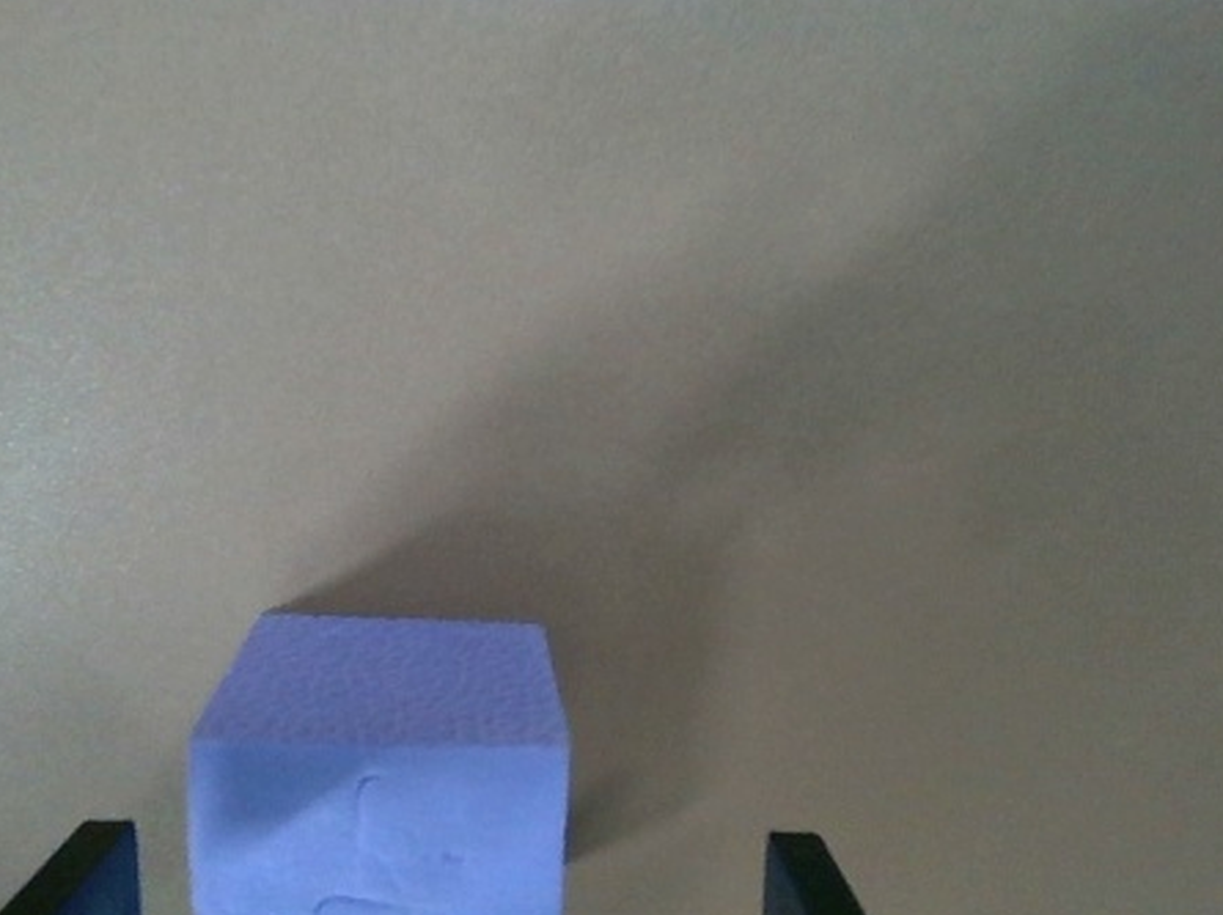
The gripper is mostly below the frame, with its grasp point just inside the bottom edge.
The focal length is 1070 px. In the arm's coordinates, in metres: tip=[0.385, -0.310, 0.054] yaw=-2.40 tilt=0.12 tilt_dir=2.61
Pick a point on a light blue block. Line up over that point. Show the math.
Light blue block: at (375, 759)
Where the gripper would land: (453, 876)
Gap right in the picture ≈ -0.011 m
Gap up in the picture ≈ 0.019 m
Picture right, in the arm's axes = (cos(yaw), sin(yaw)) = (cos(-2.40), sin(-2.40)) = (-0.737, -0.675)
Picture up, in the arm's axes = (-sin(yaw), cos(yaw)) = (0.675, -0.737)
Move = gap right · picture right + gap up · picture up = -0.011 · (-0.737, -0.675) + 0.019 · (0.675, -0.737) = (0.021, -0.007) m
New position = tip + move = (0.385, -0.310) + (0.021, -0.007) = (0.406, -0.317) m
Length of the move = √(0.021² + (-0.007)²) = 0.022 m
Lined up already (within 0.02 m)? 0.022 ≥ 0.02, so no
